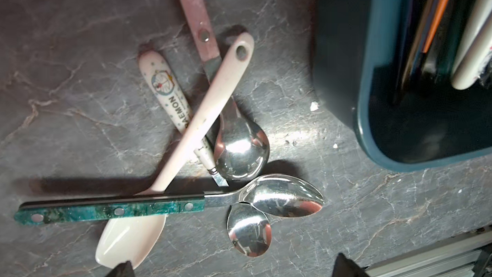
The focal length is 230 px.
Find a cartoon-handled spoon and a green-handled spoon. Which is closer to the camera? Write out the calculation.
Cartoon-handled spoon: pixel (163, 86), depth ≈ 13.7 cm
Green-handled spoon: pixel (122, 209), depth ≈ 15.7 cm
Compare the depths: 13.7 < 15.7
Closer: cartoon-handled spoon
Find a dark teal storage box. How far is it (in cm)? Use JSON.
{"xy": [361, 114], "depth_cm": 10.8}
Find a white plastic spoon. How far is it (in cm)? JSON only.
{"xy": [203, 121], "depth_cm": 14.5}
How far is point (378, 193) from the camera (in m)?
0.237
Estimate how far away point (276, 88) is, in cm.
16.6
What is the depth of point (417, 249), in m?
0.300
